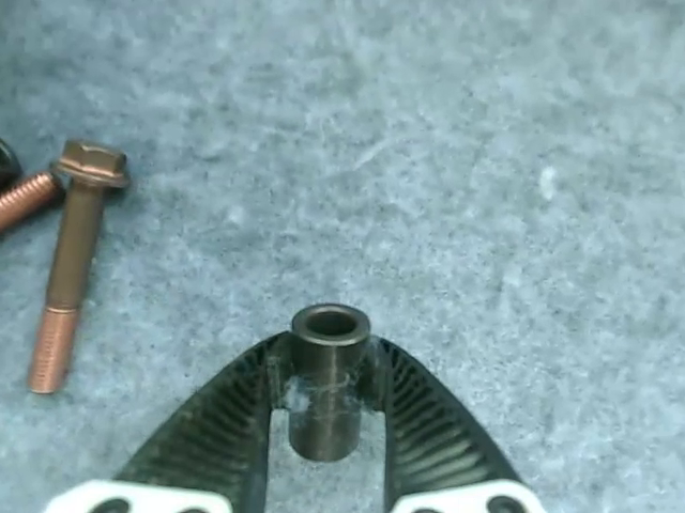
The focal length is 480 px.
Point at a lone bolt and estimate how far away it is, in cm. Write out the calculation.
Position in the image: (73, 267)
Edges: (30, 366), (99, 146)
Span in the image = √((99 − 30)² + (366 − 146)²) = 231 px
Real span ≈ 6.9 cm
Distance from the camera = focal length × real span ÷ span in the image = 480 × 6.9 ÷ 231 = 14.3 cm
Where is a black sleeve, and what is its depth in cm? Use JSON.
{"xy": [329, 422], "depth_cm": 11.3}
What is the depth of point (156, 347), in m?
0.147
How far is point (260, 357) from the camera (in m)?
0.112
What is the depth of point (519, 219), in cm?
14.6
